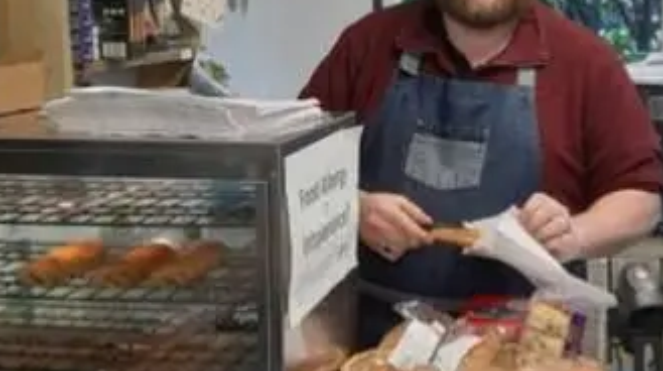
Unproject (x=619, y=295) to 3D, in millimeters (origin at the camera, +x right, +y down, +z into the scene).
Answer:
(365, 140, 1541)

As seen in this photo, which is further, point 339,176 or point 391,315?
point 391,315

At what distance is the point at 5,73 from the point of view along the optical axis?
1.72m

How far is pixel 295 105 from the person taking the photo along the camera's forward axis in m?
1.49

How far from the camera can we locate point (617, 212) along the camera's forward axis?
2.00 meters

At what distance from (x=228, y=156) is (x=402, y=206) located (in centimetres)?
43

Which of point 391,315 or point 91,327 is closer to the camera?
point 91,327

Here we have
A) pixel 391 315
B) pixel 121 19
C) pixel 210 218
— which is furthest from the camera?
pixel 121 19

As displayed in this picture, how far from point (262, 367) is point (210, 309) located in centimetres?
17

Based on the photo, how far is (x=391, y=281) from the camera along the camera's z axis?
2081 millimetres

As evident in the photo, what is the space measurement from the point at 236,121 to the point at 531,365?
44 cm

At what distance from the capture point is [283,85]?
4667 mm

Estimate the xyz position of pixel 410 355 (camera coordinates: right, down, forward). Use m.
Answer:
(0.10, 0.21, 1.50)

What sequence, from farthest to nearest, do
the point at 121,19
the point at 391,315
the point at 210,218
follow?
the point at 121,19
the point at 391,315
the point at 210,218

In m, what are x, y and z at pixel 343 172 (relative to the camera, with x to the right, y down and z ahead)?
(0.02, -0.02, 1.55)

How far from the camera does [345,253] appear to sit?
157cm

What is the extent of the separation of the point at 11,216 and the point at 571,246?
0.78m

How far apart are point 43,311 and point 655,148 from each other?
1.09 meters

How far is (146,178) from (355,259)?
369 millimetres

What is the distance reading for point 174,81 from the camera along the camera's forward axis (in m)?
3.71

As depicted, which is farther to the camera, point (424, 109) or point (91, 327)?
point (424, 109)

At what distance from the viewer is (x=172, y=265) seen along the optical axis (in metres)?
1.52

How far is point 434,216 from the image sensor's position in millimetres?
2064
